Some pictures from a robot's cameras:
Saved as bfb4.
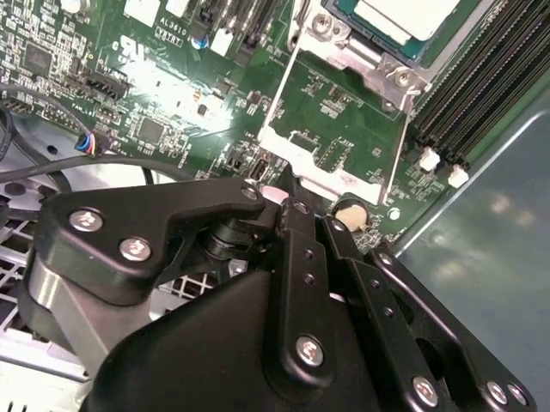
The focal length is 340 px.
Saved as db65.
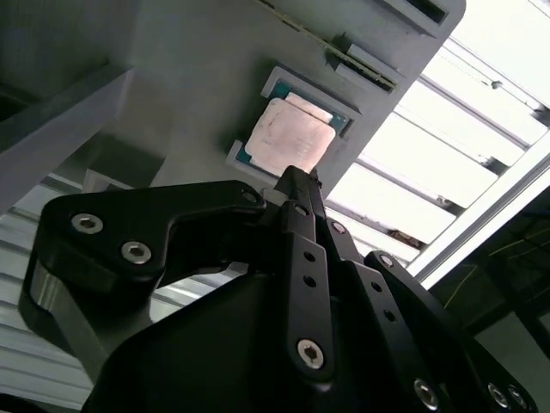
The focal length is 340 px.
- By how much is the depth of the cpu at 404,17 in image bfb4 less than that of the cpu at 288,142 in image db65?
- 5.4 centimeters
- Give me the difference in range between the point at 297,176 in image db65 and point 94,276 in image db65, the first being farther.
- 9.1 centimeters
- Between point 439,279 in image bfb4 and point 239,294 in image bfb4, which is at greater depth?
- point 439,279 in image bfb4
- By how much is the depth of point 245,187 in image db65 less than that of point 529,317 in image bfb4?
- 5.1 centimeters
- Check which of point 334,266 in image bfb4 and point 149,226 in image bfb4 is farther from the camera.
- point 334,266 in image bfb4
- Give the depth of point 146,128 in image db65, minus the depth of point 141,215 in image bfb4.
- 12.7 centimeters
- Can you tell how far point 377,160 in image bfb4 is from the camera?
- 19.1 centimeters
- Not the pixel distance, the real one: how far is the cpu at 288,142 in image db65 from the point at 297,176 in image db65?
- 4.5 centimeters
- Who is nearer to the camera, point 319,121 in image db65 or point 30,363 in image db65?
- point 319,121 in image db65
